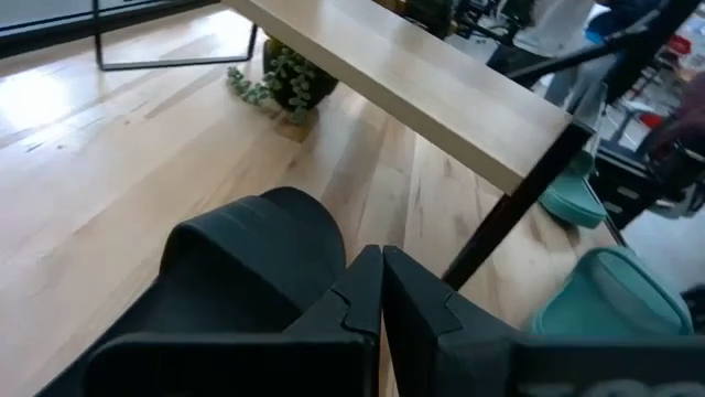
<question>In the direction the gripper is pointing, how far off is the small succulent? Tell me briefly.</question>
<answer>Approx. 34.8 cm.</answer>
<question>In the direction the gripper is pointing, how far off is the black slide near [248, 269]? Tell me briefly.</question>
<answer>Approx. 6.4 cm.</answer>
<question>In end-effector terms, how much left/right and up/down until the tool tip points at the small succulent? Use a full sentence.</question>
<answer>Move the gripper 13.2 cm to the left and 3.2 cm up.</answer>
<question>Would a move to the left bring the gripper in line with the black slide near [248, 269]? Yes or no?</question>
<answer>Yes</answer>
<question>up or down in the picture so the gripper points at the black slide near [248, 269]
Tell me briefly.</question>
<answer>Move the hand down.</answer>
